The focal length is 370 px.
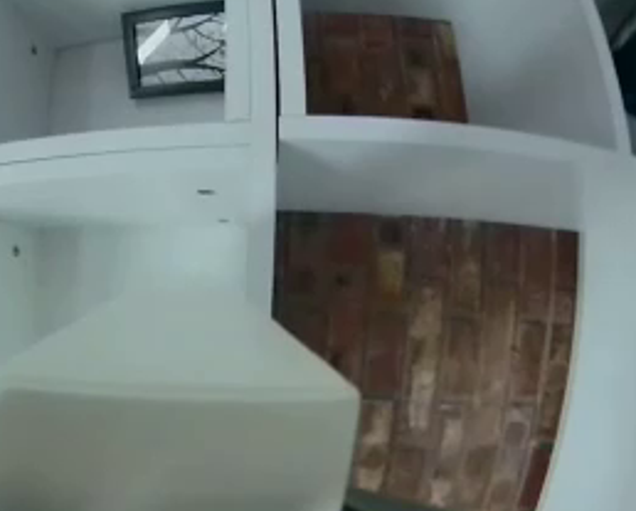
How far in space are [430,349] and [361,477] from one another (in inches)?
8.46

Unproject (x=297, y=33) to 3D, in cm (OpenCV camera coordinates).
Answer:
(-0.5, -14.5, 23.6)

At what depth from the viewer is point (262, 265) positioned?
0.221 metres

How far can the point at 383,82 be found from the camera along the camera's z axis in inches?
22.95

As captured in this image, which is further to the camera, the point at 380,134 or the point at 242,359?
the point at 380,134

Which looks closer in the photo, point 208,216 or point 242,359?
point 242,359

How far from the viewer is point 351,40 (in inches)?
22.90

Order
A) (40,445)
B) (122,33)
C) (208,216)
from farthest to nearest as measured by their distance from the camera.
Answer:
1. (122,33)
2. (208,216)
3. (40,445)

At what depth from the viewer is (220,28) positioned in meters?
0.433

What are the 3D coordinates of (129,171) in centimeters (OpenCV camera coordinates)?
(-11.6, -5.7, 21.7)

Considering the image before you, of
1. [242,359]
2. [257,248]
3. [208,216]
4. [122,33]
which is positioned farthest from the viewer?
[122,33]

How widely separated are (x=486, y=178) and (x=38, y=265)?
1.738 ft

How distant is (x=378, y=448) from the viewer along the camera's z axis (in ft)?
1.777

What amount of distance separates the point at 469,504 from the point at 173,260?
59.9 centimetres

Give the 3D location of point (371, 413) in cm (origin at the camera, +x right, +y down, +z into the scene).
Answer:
(8.6, 22.5, 54.3)

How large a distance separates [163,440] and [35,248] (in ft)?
1.674

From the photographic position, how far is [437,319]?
22.27 inches

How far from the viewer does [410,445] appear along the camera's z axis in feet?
1.803

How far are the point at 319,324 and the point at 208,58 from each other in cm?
38.8

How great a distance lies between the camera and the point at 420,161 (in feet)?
0.921

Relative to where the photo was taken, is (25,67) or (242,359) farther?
(25,67)

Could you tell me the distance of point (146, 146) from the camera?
8.54 inches

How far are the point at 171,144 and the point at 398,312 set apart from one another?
0.422 meters
